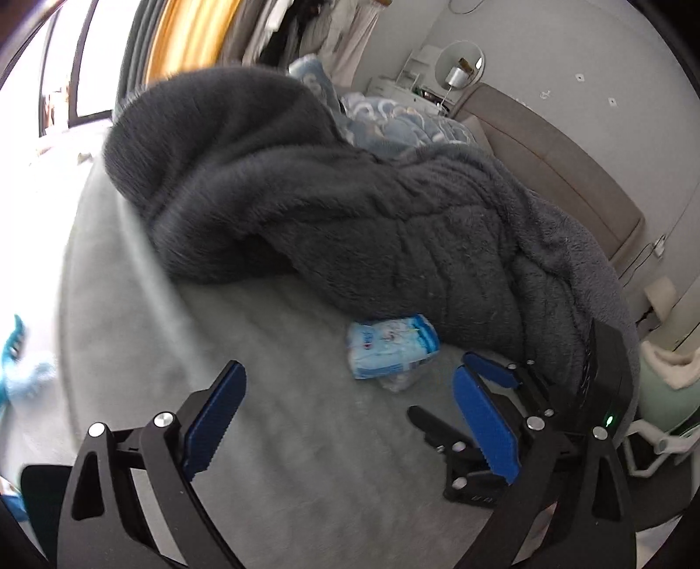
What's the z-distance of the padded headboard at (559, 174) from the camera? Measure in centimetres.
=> 114.9 cm
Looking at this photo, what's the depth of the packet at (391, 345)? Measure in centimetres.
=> 21.2 cm
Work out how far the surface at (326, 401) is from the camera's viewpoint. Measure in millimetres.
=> 191 mm
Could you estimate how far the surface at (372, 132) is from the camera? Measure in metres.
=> 0.530 m
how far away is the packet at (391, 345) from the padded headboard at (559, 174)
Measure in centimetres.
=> 173.7 cm
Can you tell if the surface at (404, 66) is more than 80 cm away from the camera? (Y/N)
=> Y
